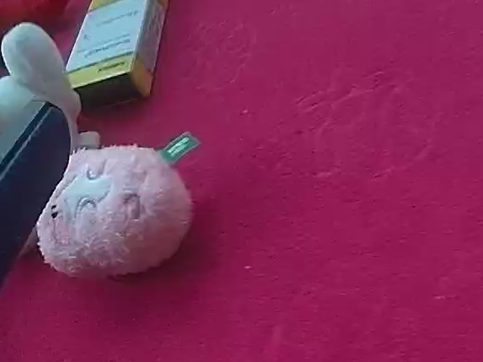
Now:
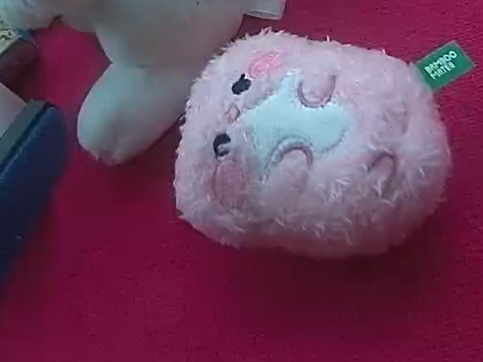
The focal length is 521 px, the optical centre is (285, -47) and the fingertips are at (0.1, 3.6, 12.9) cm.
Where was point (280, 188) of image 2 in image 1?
[83, 226]
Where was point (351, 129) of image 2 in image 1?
[112, 185]
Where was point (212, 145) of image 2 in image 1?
[50, 212]
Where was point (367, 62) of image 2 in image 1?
[122, 151]
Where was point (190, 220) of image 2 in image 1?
[48, 261]
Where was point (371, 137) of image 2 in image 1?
[121, 187]
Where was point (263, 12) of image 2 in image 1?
[86, 143]
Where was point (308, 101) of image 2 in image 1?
[91, 177]
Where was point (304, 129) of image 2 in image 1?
[90, 191]
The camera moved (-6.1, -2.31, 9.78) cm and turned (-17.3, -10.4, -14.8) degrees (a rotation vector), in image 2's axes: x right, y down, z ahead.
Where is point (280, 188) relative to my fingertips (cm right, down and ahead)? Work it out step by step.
In image 1: (83, 226)
Lens distortion: too large to triangulate
Depth by eye ~ 11.0 cm
Right of the camera ~ -0.1 cm
Down from the camera ~ 5.4 cm
From the fingertips = (right, down, depth) - fingertips = (-0.1, 5.4, 11.0) - (0.1, 3.6, 12.9) = (-0.2, 1.8, -1.9) cm
Is that point where the fingertips would close? maybe
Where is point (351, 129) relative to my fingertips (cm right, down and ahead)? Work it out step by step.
In image 1: (112, 185)
Lens distortion: too large to triangulate
Depth by eye ~ 11.1 cm
Right of the camera ~ 1.5 cm
Down from the camera ~ 3.9 cm
From the fingertips = (right, down, depth) - fingertips = (1.5, 3.9, 11.1) - (0.1, 3.6, 12.9) = (1.4, 0.3, -1.8) cm
Is that point where the fingertips would close? yes
